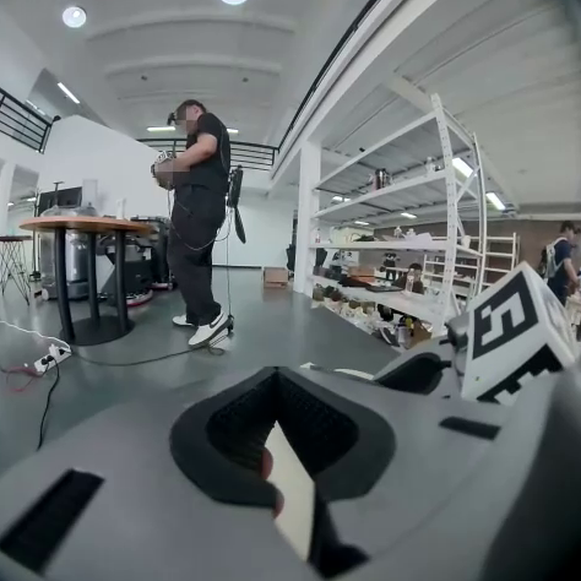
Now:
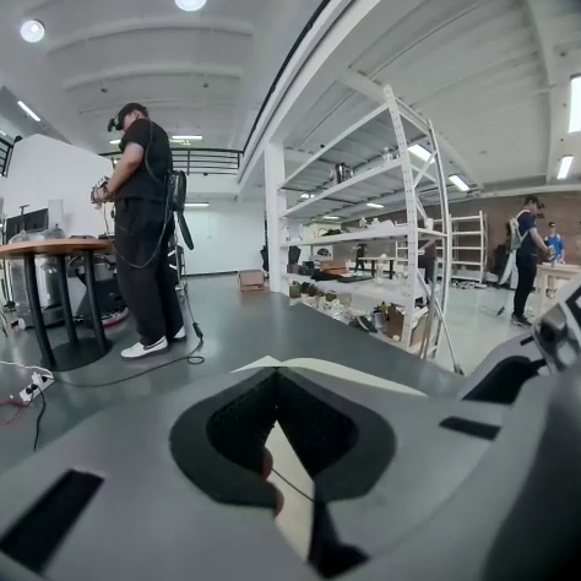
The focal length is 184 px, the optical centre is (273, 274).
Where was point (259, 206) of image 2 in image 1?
[289, 204]
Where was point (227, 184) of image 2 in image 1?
[259, 179]
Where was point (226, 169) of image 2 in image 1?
[259, 165]
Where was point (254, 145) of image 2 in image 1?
[290, 143]
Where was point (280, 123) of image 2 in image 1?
[320, 122]
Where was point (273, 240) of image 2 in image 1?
[302, 240]
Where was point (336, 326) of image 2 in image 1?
[357, 335]
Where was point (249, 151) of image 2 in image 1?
[285, 148]
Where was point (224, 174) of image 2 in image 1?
[258, 169]
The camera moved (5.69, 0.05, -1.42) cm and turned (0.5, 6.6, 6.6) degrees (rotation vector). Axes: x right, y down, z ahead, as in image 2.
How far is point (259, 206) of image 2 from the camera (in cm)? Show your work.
Match in image 1: (289, 204)
Lens distortion: small
Corrected for the turn = (289, 204) rotated by (-0.5, -6.6, -6.6) degrees = (260, 206)
Shift in x = 260 - 259 = 1 px, too small to triangulate
Depth by eye: about 599.8 cm
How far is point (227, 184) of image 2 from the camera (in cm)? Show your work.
Match in image 1: (259, 179)
Lens distortion: too large to triangulate
Depth by eye: about 468.1 cm
